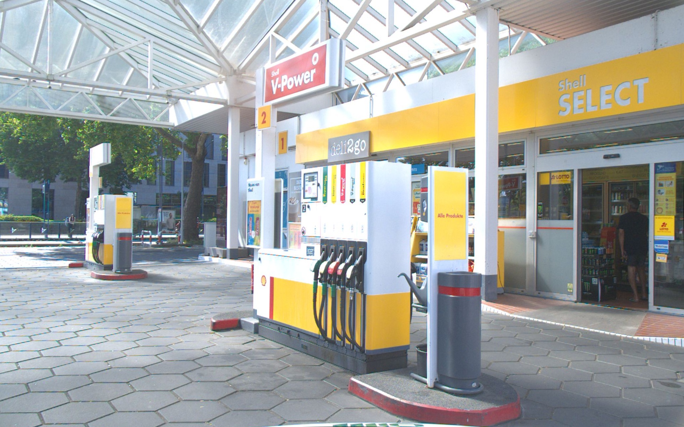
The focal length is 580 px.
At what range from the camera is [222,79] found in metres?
18.9

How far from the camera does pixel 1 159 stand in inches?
2267

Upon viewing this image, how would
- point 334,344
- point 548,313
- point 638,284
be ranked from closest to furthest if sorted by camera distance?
point 334,344
point 548,313
point 638,284

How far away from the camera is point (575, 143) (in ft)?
39.0

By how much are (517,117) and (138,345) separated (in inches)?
281

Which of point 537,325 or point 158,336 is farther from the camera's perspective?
point 537,325

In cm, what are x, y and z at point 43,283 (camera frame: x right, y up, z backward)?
(-682, -157, -1289)

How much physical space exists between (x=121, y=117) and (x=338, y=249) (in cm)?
2360

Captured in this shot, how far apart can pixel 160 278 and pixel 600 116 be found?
10247mm

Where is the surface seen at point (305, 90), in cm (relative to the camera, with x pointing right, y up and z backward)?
(-49, 132, -666)

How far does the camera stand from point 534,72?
10.1 metres

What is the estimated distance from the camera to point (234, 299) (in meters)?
10.4

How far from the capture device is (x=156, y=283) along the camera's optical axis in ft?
42.4

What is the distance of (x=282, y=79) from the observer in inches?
280

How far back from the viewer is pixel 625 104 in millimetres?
8576

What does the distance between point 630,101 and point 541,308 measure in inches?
132

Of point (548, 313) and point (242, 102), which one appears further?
point (242, 102)

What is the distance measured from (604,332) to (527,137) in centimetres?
384

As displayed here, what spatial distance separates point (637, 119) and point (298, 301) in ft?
19.5

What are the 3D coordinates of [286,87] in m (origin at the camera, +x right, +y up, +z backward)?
(-0.74, 1.42, -6.97)

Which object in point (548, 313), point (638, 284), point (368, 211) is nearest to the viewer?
point (368, 211)

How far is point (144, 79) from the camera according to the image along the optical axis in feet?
68.6
